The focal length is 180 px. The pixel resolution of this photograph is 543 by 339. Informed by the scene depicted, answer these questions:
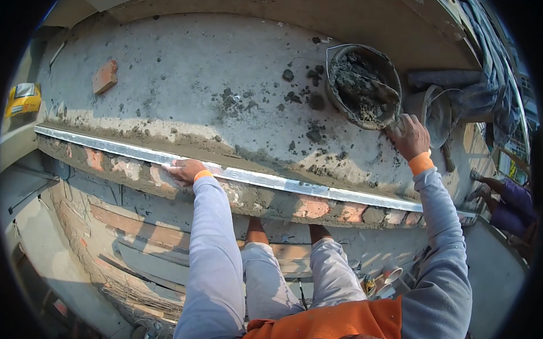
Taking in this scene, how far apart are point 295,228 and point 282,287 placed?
24.24 inches

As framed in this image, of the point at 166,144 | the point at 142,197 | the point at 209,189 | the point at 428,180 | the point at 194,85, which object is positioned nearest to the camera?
the point at 428,180

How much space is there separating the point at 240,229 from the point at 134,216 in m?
0.780

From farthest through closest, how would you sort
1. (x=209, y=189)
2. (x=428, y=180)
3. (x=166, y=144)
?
(x=166, y=144), (x=209, y=189), (x=428, y=180)

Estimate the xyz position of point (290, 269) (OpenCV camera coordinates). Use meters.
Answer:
(0.144, 0.768, 1.217)

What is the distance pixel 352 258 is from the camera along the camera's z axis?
50.81 inches

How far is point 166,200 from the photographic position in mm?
973

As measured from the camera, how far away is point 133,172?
49.5 centimetres

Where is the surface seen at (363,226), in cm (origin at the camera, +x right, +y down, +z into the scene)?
(38.5, 23.7, 65.1)

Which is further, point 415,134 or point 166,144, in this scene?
point 166,144

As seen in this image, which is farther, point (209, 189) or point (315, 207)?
point (315, 207)

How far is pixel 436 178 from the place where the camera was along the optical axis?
27.0 cm

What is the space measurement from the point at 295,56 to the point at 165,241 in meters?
1.354

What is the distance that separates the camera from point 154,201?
0.965m

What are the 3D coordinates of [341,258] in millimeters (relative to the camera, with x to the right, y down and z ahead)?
(274, 349, 597)

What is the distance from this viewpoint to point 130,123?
1.649 ft

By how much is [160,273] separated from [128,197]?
2.238 ft

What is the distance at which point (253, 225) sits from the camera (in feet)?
2.678

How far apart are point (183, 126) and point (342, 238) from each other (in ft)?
4.146

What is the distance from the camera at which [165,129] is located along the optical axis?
53.2 cm

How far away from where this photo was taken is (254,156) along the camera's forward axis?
1.955 ft

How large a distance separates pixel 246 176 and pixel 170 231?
0.919 m

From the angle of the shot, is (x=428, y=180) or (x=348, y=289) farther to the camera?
(x=348, y=289)
